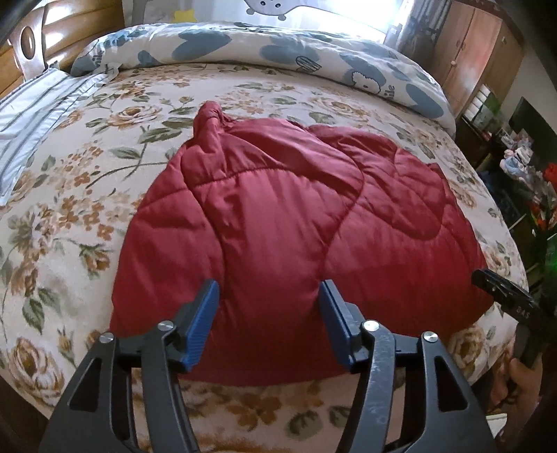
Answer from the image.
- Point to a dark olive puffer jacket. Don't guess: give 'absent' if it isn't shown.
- absent
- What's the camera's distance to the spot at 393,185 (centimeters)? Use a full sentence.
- The spot at 393,185 has a depth from the camera of 21.0 centimetres.
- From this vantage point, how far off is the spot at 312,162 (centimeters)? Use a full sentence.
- In this image, the depth of the spot at 312,162 is roughly 20.0 centimetres.
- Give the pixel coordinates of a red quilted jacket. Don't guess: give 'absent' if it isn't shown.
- 285,209
